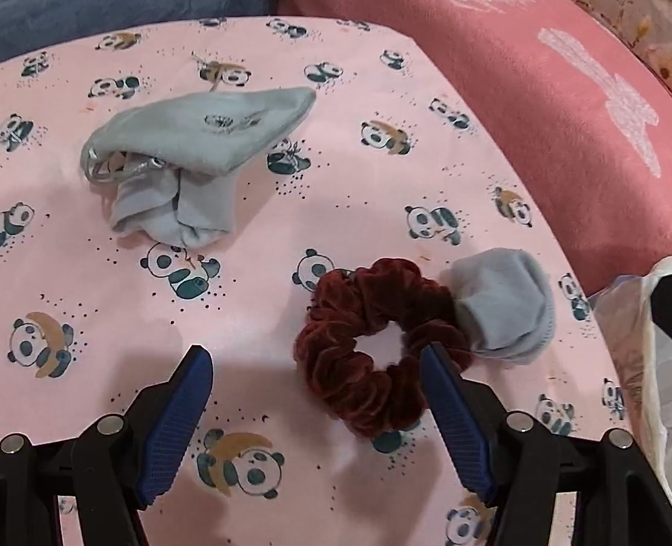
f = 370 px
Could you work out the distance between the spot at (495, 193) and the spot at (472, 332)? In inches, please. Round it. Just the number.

5

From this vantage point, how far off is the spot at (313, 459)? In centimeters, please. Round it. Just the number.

14

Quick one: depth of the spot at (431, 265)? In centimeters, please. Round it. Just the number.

20

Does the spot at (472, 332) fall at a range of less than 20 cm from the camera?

Yes.

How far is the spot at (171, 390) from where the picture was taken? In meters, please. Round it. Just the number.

0.09

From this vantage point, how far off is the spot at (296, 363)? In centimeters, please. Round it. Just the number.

16

